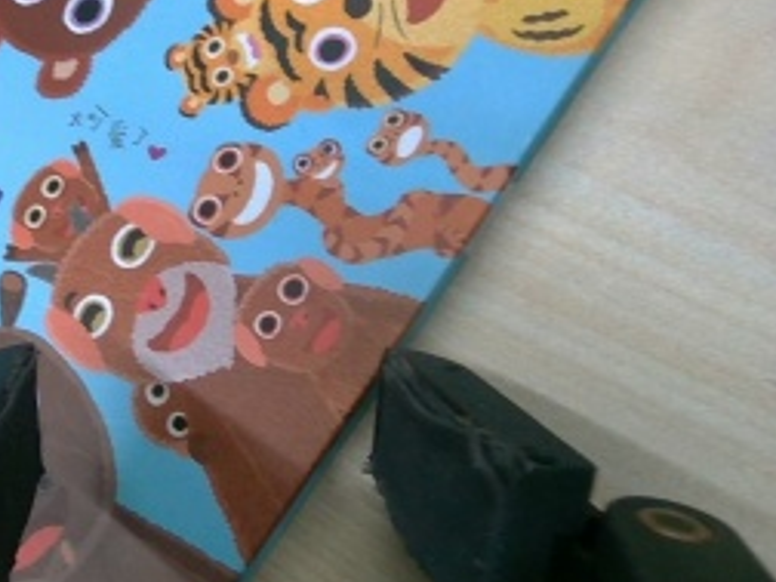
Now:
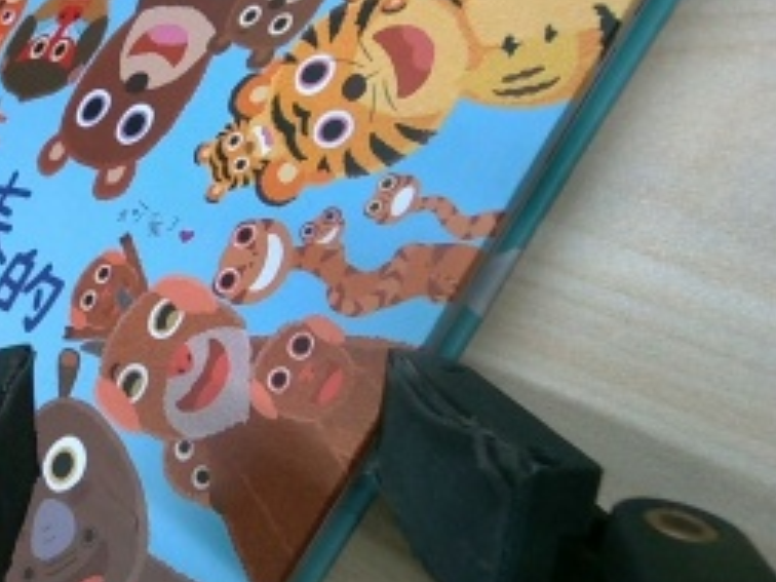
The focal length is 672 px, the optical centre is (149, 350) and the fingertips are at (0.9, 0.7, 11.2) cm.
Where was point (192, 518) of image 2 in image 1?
[167, 468]
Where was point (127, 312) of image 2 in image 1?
[85, 235]
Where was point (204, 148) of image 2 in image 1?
[177, 51]
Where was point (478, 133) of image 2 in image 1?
[494, 77]
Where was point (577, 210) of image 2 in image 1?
[574, 147]
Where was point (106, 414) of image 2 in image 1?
[61, 348]
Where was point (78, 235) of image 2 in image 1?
[19, 137]
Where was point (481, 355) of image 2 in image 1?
[464, 296]
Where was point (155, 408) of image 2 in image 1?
[122, 345]
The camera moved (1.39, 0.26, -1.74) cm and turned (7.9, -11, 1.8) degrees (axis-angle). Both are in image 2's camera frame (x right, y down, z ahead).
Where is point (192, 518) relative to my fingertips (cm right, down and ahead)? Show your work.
Same point in image 1: (167, 468)
Lens distortion: small
Without the rotation = (167, 468) rotated by (-7.9, 11, -1.8) degrees = (307, 568)
Parallax in x = 307 - 192 = 115 px
Pixels from centre = 307 - 149 = 158 px
Depth = (focal length × move right - pixels from centre × move ahead) / parallax = (672 × 1.39 - 158 × (-1.74)) / 115 = (934.08 - (-274.92)) / 115 = 1209 / 115 = 10.5 cm
Right of the camera = (x - centre x) × depth / focal length = (192 - 149) × 10.5 / 672 = 0.7 cm
Down from the camera = (y - centre y) × depth / focal length = (518 - 350) × 10.5 / 672 = 2.6 cm
Offset = (right, down, depth) - fingertips = (0.7, 2.6, 10.5) - (0.9, 0.7, 11.2) = (-0.2, 1.9, -0.7) cm
Between the fingers? maybe
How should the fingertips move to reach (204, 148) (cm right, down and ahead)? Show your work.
Same point in image 1: (177, 51)
Lens distortion: small
Without the rotation = (177, 51) rotated by (-7.9, 11, -1.8) degrees = (296, 148)
Parallax in x = 296 - 204 = 92 px
Pixels from centre = 296 - 149 = 147 px
Depth = (focal length × move right - pixels from centre × move ahead) / parallax = (672 × 1.39 - 147 × (-1.74)) / 92 = (934.08 - (-255.78)) / 92 = 1189.86 / 92 = 12.9 cm
Right of the camera = (x - centre x) × depth / focal length = (204 - 149) × 12.9 / 672 = 1.1 cm
Down from the camera = (y - centre y) × depth / focal length = (148 - 350) × 12.9 / 672 = -3.9 cm
Offset = (right, down, depth) - fingertips = (1.1, -3.9, 12.9) - (0.9, 0.7, 11.2) = (0.2, -4.6, 1.7) cm
Between the fingers? no
